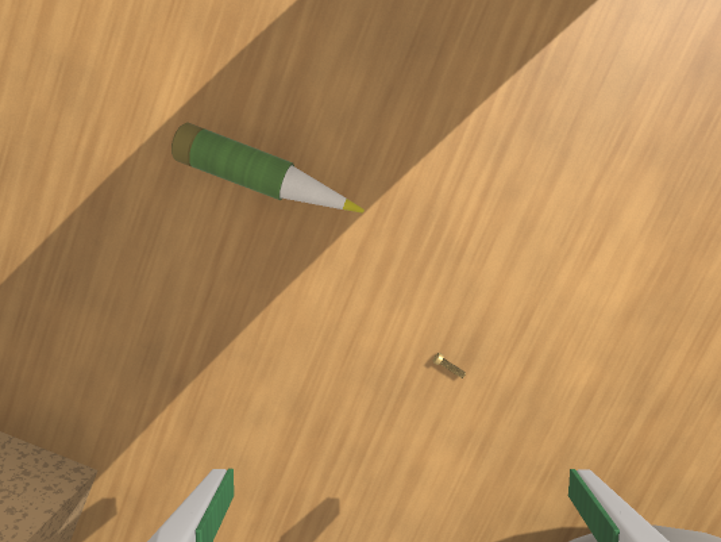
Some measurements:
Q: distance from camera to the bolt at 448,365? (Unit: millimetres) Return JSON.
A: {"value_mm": 230}
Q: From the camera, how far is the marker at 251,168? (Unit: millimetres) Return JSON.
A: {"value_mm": 202}
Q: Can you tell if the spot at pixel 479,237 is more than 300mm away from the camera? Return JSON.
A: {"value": false}
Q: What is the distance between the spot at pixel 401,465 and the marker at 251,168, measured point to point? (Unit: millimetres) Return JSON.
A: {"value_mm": 175}
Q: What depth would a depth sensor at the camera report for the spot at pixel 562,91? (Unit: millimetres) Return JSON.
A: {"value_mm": 208}
